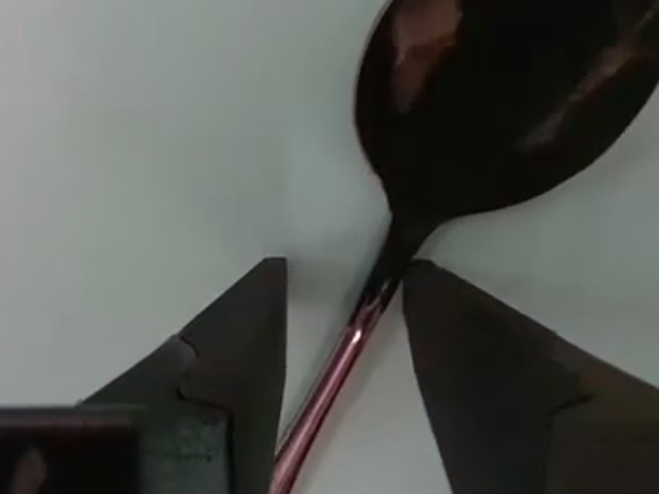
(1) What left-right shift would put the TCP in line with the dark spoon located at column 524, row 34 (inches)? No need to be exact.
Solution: Approximately 1 inch right.
